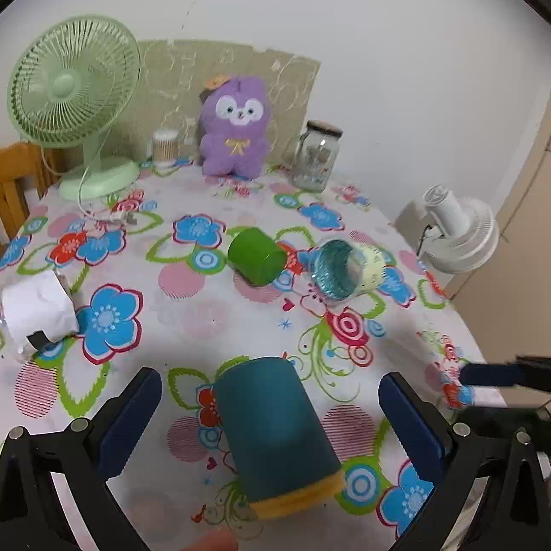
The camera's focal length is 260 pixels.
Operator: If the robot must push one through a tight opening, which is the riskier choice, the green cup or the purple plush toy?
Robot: The purple plush toy
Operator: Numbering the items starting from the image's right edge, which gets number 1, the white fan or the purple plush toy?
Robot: The white fan
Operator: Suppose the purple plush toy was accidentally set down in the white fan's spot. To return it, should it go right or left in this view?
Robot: Left
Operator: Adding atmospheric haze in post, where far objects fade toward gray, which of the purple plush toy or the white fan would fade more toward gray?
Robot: The white fan
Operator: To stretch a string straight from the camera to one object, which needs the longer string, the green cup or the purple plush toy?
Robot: The purple plush toy
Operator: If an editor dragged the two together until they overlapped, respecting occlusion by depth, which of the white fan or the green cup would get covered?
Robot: The white fan
